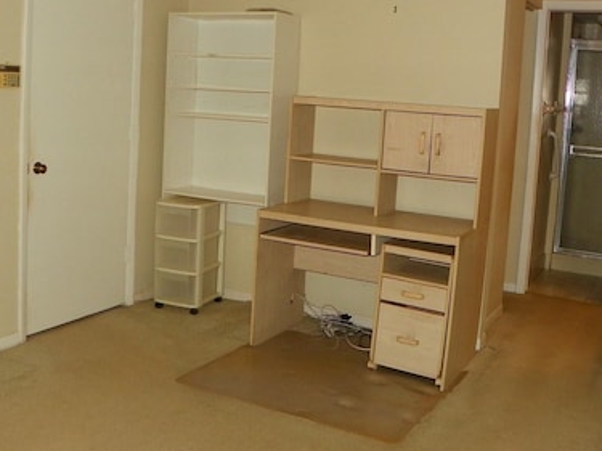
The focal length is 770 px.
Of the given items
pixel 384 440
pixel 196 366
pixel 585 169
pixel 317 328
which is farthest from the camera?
pixel 585 169

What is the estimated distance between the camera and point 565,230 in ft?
22.2

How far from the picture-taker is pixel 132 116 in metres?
4.77

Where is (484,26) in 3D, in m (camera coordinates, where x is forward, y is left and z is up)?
(4.31, -1.03, 1.12)

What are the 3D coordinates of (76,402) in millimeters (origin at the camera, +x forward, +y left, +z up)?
(3559, 1031, -806)

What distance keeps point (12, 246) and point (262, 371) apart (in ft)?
4.87

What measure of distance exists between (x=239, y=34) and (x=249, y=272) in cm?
159

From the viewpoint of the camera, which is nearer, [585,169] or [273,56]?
[273,56]

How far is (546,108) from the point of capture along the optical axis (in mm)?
5913

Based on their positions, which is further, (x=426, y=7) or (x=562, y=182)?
(x=562, y=182)

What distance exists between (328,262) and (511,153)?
4.48ft

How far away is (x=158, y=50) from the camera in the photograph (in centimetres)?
489

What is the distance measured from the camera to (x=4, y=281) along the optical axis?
13.3ft

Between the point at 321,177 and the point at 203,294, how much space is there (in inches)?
42.8

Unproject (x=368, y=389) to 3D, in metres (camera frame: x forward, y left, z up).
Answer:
(3.97, -0.34, -0.82)

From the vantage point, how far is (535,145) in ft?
19.0

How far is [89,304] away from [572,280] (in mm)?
3957

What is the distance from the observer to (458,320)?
408cm

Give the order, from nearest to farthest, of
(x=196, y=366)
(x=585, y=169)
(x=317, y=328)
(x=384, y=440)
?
(x=384, y=440) < (x=196, y=366) < (x=317, y=328) < (x=585, y=169)

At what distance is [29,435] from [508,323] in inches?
126

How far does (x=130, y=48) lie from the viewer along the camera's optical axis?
4672mm

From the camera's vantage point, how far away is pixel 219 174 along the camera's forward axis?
520 centimetres

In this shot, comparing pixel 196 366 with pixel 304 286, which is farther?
pixel 304 286
